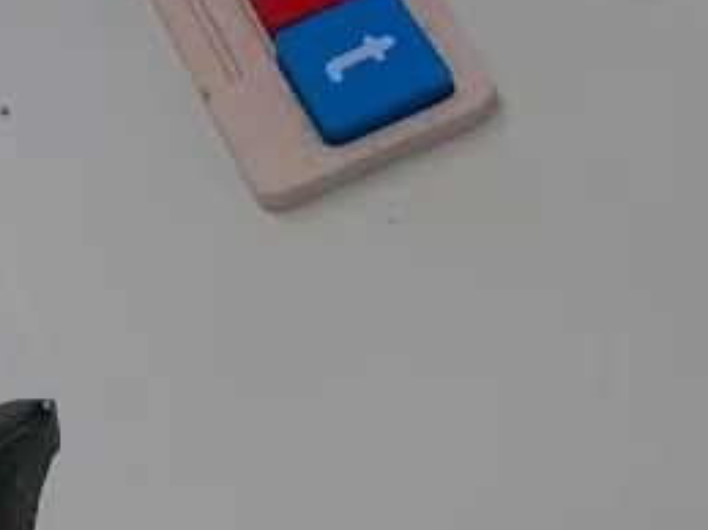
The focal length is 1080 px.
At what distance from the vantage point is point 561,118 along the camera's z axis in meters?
0.249

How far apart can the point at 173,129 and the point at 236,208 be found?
0.026 metres

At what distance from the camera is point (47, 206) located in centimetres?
24.4

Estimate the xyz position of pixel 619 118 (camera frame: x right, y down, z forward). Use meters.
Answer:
(0.060, -0.033, 0.249)

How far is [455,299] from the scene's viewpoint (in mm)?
230

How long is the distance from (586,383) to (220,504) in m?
0.078

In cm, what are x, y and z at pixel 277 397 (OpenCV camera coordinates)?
(-1.6, 2.8, 22.1)

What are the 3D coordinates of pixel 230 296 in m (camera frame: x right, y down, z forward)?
(-0.027, 0.007, 0.232)

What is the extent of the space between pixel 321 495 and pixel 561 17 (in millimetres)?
129

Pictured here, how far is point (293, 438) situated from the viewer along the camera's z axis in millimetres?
217

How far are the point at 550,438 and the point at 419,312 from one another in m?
0.038

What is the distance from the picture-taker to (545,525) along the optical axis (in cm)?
20.4

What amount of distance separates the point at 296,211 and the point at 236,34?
50mm

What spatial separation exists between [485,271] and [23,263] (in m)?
0.102

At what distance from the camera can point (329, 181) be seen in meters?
0.242

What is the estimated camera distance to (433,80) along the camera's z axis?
0.813ft

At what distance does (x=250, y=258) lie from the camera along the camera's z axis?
23.6cm

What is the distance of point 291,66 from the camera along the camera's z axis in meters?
0.253
